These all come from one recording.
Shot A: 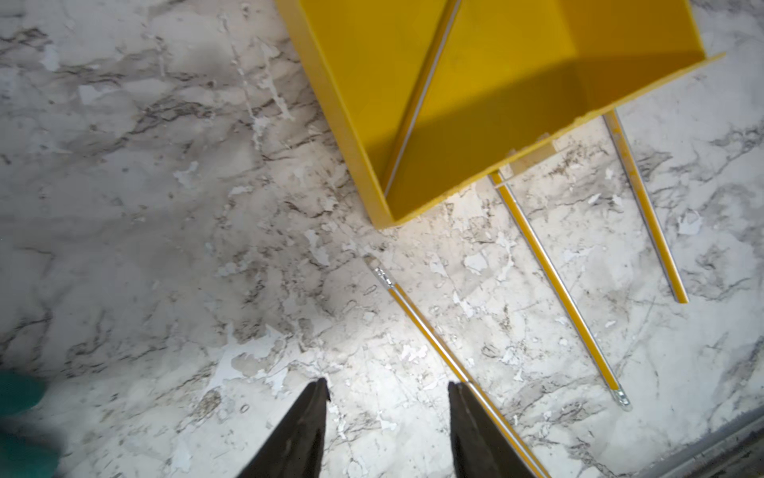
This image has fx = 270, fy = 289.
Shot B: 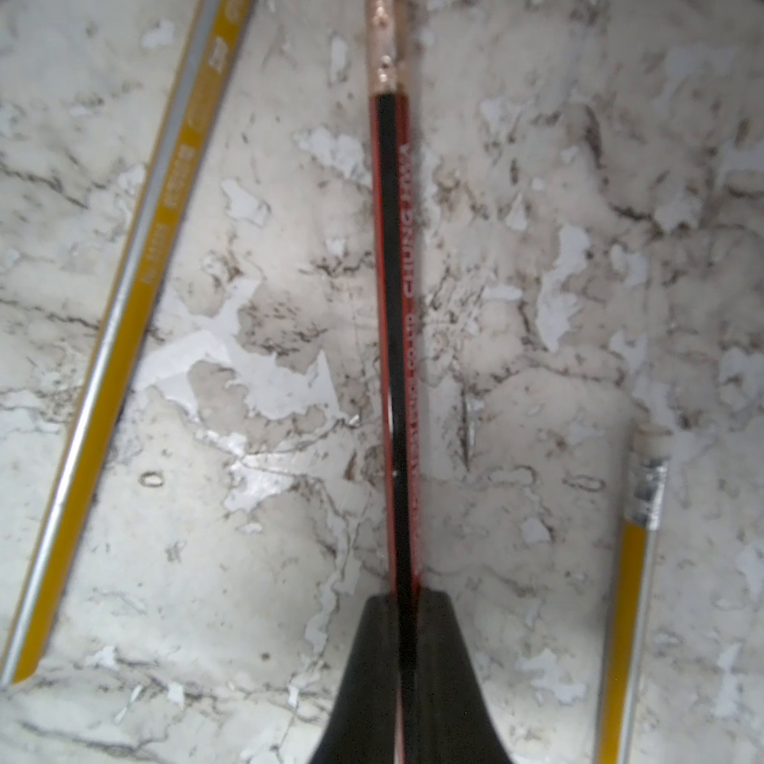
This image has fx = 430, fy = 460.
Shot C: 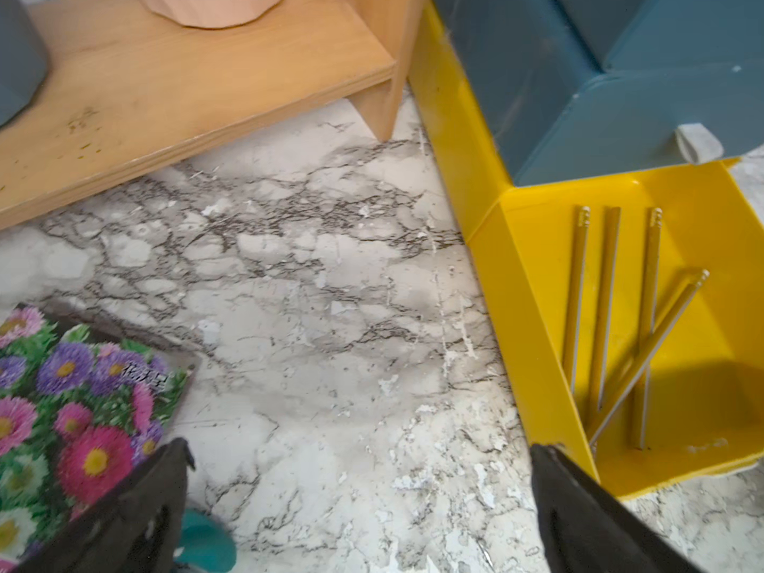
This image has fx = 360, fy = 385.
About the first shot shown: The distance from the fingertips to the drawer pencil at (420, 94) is 159 mm.
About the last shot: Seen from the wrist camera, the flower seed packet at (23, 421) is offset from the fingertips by 180 mm left.
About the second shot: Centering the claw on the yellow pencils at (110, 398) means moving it 60 mm left and 45 mm up.
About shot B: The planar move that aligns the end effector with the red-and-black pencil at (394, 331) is 1 mm left and 58 mm up.
